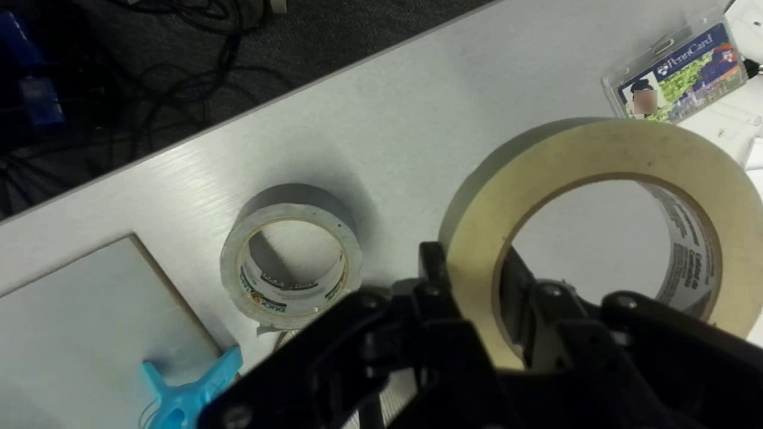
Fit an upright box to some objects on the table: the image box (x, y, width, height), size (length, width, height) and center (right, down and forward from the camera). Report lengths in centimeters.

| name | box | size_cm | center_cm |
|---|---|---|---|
| ID card | [616, 23, 130, 100] | [8.6, 5.1, 2.0] | [23.4, -10.4, 34.6] |

